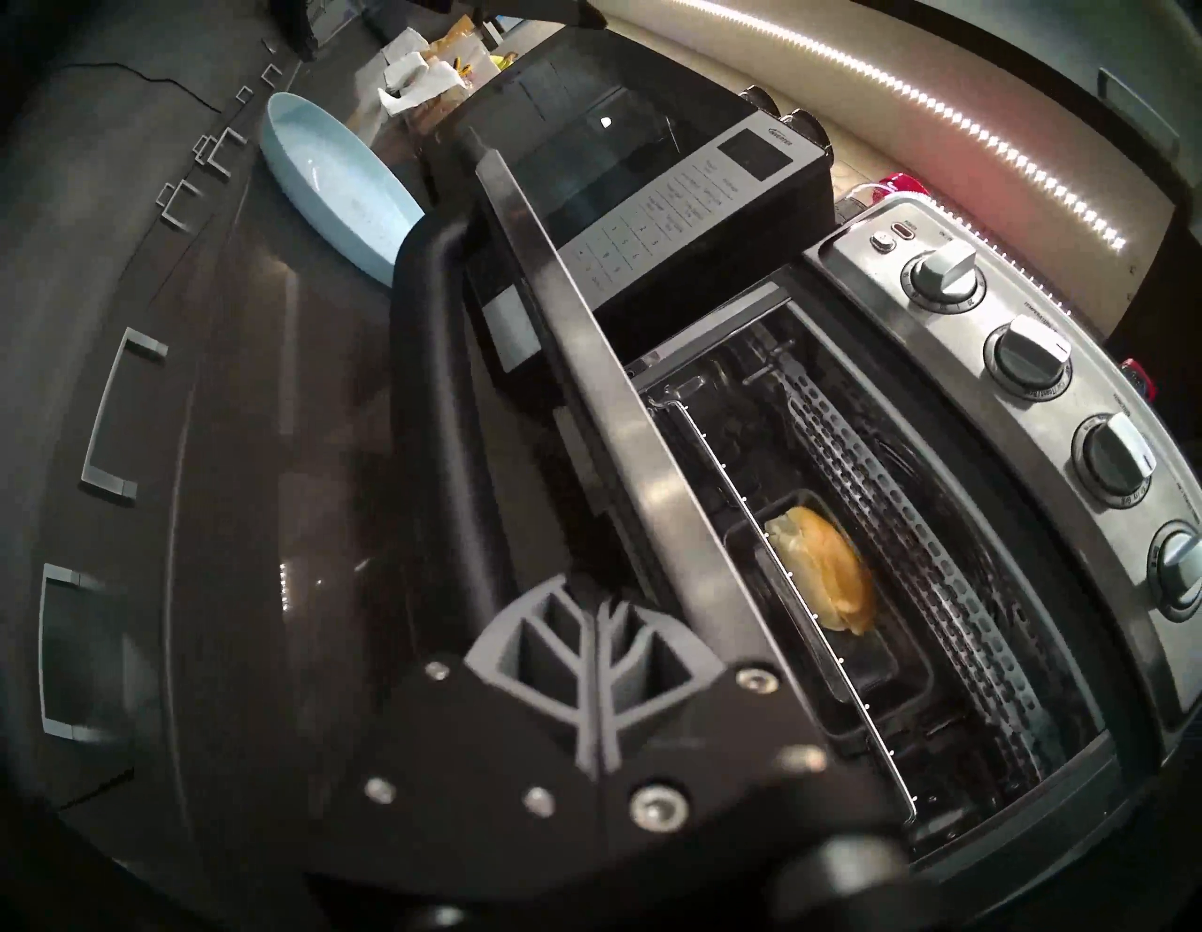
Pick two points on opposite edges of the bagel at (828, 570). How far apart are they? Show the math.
Physical size ≈ 9.3 cm
Opposite edges: (791, 508), (865, 632)
Apparent size = √((865 - 791)² + (632 - 508)²) = 144 px
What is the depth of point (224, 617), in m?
0.102
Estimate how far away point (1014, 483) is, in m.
0.200
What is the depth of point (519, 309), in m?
0.376
